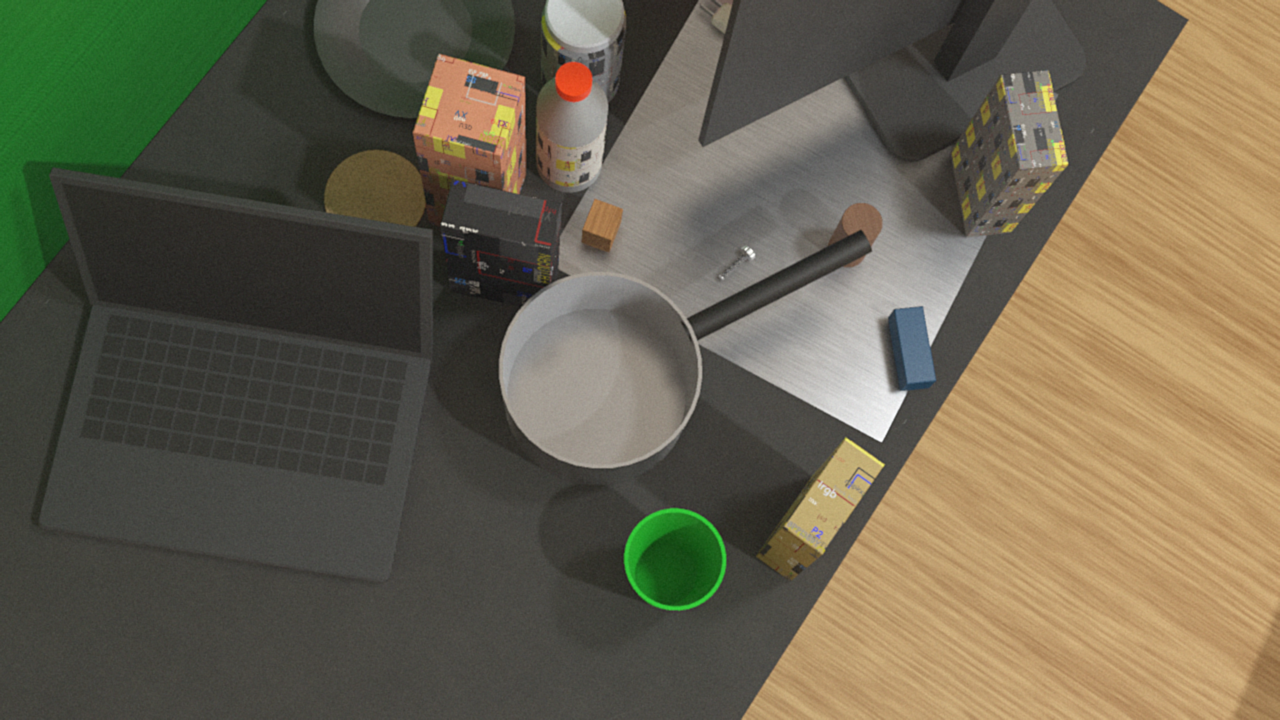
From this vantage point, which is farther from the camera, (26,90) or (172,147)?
(172,147)

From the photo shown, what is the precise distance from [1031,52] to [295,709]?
2.968 ft

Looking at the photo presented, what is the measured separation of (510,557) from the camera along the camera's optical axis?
4.700 feet

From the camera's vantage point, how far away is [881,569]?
7.631ft

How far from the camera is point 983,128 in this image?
144.9 cm

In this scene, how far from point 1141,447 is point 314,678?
142.2 centimetres

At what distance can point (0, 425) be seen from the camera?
1434 millimetres

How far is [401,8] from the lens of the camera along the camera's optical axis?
5.099 ft

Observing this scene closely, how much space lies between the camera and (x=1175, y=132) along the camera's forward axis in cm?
252.8

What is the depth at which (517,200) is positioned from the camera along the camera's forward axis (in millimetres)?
1328

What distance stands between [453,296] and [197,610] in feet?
1.152

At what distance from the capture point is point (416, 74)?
153.8cm

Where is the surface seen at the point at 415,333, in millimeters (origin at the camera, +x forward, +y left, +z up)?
(1427, 194, 23)

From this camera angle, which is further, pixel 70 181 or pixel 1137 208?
pixel 1137 208

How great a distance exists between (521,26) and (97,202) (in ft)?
1.456

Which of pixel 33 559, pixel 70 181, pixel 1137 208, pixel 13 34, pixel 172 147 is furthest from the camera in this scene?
pixel 1137 208

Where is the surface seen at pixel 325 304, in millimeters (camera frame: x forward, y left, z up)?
(1406, 267, 47)
